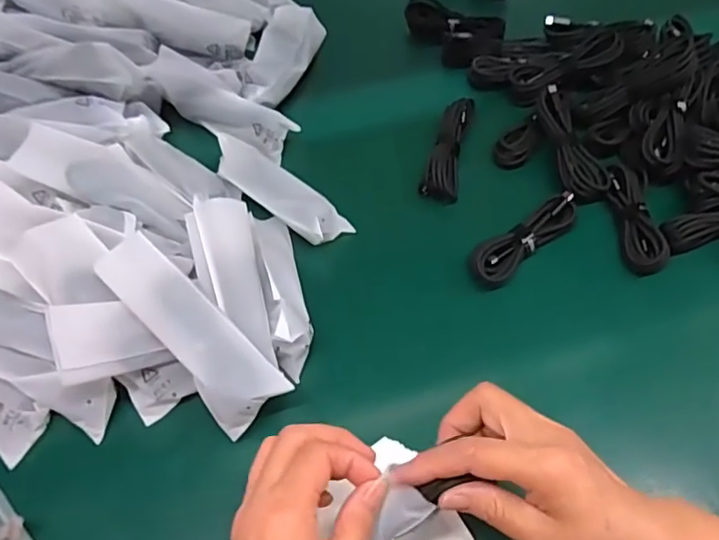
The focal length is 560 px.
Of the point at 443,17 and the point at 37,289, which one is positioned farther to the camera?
the point at 443,17

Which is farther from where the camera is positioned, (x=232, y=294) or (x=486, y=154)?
(x=486, y=154)

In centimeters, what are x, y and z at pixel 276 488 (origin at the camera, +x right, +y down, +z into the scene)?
(-4.0, 10.8, 27.1)

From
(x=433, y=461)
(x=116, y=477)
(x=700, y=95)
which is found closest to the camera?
(x=433, y=461)

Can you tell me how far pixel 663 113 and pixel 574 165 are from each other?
9.2 centimetres

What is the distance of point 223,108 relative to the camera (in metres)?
0.565

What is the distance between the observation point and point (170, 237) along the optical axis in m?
0.503

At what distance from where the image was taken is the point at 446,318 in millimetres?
448

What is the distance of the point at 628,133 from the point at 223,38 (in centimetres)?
40.3

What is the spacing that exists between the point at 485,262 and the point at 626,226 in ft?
0.426

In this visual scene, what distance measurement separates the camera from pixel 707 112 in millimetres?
482

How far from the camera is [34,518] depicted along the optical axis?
1.286ft

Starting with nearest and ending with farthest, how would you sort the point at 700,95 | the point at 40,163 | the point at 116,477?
the point at 116,477, the point at 40,163, the point at 700,95

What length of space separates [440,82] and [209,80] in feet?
0.769

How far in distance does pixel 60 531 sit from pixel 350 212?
33.3 centimetres

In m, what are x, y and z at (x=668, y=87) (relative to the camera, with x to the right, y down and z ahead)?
(0.282, -0.164, 0.504)

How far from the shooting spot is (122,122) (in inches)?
21.43

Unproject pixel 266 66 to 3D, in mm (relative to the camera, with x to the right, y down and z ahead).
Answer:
(-86, -194, 593)

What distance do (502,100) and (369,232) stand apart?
0.202 metres

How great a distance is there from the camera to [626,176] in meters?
0.488

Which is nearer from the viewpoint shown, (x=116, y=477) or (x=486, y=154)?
(x=116, y=477)

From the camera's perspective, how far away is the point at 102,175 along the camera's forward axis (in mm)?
480

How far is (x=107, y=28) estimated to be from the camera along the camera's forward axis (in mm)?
598
